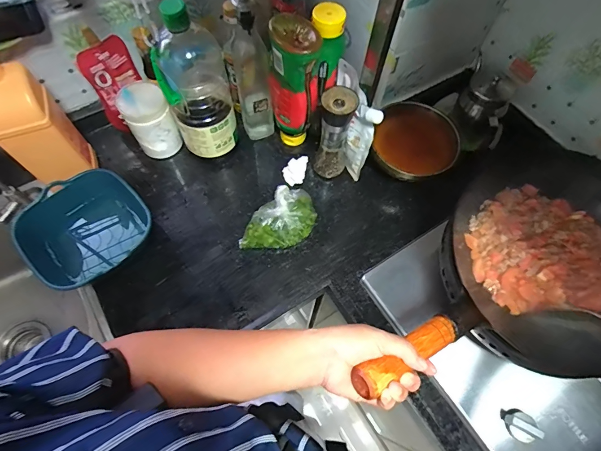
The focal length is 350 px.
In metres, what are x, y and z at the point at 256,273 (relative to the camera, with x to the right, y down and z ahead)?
(-0.077, 0.084, 0.623)

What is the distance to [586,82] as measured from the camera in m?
0.62

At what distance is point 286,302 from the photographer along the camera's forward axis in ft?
1.98

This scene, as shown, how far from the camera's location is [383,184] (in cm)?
71.0

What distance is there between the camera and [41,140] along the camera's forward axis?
1.882 feet

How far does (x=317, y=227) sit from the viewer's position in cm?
66.2

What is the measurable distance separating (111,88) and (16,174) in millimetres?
276

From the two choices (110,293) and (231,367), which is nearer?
(231,367)

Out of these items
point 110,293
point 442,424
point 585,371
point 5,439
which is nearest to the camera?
point 5,439

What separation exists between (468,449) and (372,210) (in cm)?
41.1

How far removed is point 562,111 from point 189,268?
2.485 feet

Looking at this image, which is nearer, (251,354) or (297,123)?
(251,354)

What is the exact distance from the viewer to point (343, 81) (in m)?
0.61

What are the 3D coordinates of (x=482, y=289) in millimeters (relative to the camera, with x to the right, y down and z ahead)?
(276, 98, 532)

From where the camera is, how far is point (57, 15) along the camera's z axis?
57.6 centimetres

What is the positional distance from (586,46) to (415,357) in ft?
2.03

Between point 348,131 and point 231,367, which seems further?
point 348,131

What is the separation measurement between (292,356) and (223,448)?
0.12 m

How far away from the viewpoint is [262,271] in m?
0.62

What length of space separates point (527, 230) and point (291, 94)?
0.44 metres

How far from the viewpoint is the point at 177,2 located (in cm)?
47.1

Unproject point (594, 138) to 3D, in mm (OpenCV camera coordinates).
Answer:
(541, -161, 644)

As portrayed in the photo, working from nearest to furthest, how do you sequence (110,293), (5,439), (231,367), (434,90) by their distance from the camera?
(5,439)
(231,367)
(110,293)
(434,90)
